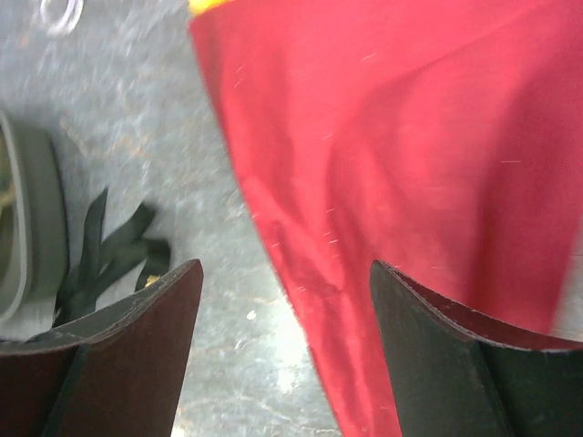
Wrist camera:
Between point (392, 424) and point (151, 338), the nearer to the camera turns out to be point (151, 338).
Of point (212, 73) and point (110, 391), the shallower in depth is point (110, 391).
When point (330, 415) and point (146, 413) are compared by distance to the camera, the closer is point (146, 413).
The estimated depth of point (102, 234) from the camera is 40.3 cm.
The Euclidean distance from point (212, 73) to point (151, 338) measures 22.2 cm.
